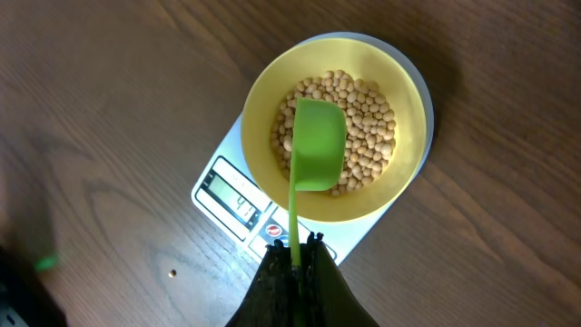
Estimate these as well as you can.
Depth to the bowl located at (264,101), please. Give it in metres. Round it. Tell me briefly. Answer: Maybe 0.22 meters.
Depth to the green scoop located at (317,150), please. Give it in metres. Round it. Tell me briefly. Answer: Maybe 0.12 meters.
Depth to point (215,96), please. Give it in metres. Round it. Tell me briefly. Answer: Maybe 0.30 meters.
Depth to point (435,203), please. Give it in metres. Round it. Tell me briefly. Answer: Maybe 0.25 meters.
Depth to point (463,26), please. Give it in metres. Round it. Tell me briefly. Answer: Maybe 0.24 meters.
